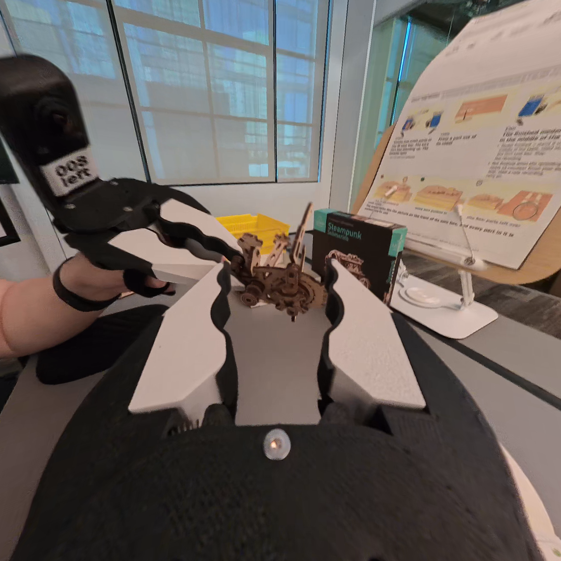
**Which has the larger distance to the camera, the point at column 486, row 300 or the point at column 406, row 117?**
point at column 486, row 300

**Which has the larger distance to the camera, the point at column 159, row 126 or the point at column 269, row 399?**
point at column 159, row 126

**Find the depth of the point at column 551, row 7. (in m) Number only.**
0.326

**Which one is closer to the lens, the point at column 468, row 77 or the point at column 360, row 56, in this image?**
point at column 468, row 77

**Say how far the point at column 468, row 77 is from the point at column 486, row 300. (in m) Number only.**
2.077

